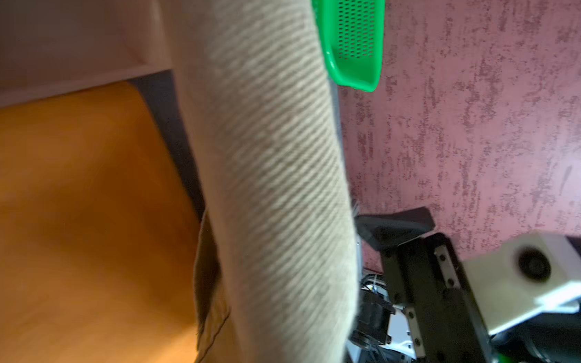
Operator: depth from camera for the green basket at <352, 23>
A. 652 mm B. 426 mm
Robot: B
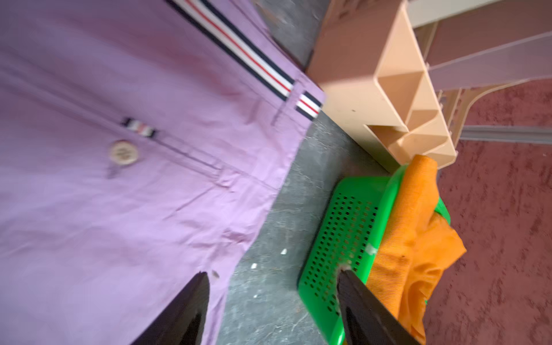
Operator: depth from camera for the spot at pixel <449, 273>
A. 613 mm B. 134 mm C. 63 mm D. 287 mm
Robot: A
